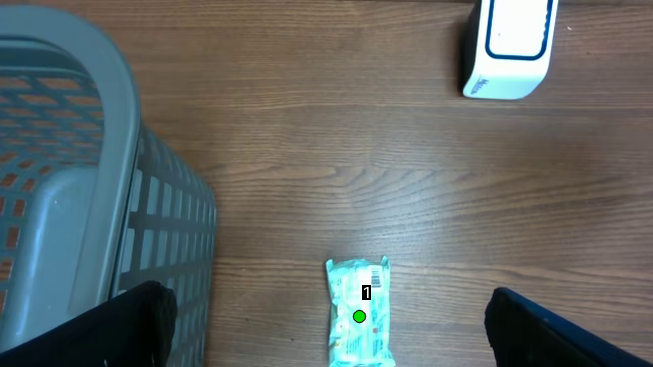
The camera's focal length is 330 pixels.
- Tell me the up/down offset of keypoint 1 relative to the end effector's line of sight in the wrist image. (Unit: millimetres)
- Down 233 millimetres
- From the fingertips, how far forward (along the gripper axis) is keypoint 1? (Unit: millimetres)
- Approx. 206 millimetres
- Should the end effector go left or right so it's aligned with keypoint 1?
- Right
